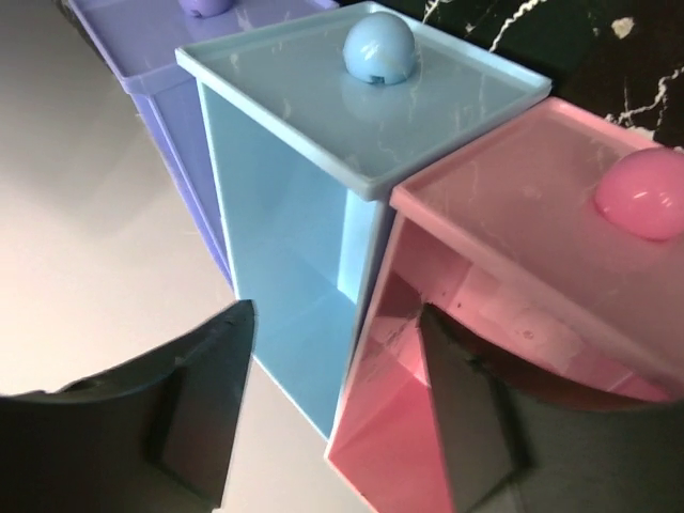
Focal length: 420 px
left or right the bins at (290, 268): left
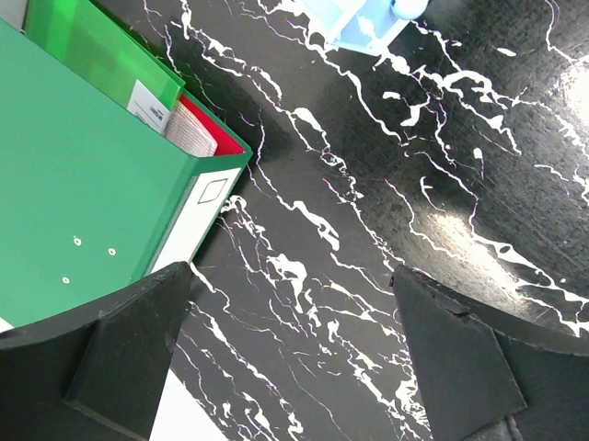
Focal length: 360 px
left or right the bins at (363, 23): right
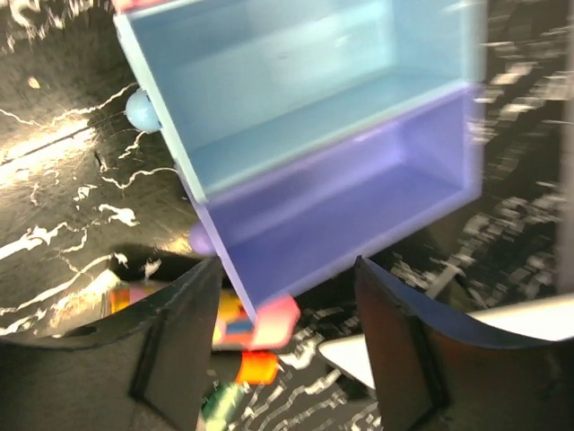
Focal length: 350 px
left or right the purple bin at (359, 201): right
